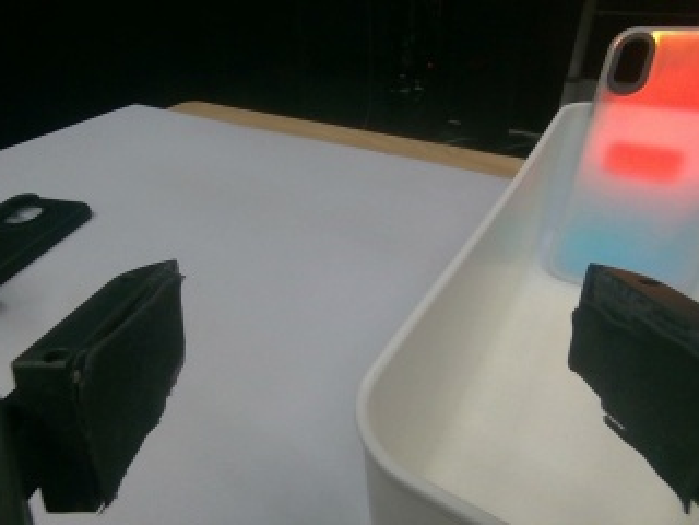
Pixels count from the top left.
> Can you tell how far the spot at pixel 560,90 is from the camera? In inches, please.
64.2
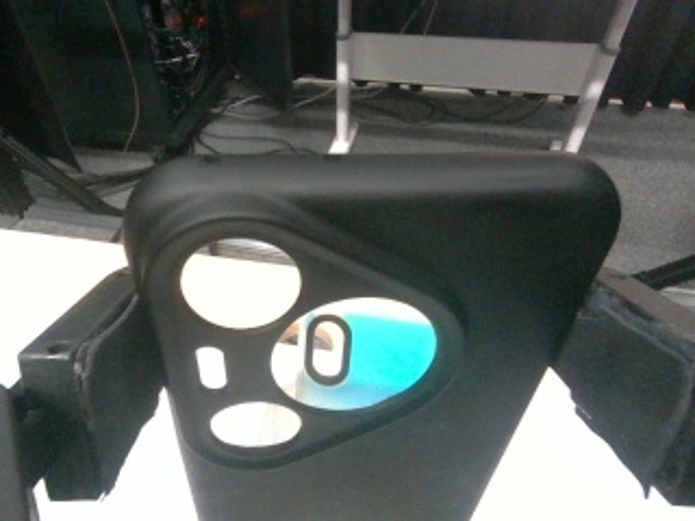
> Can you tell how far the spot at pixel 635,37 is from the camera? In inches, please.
68.8
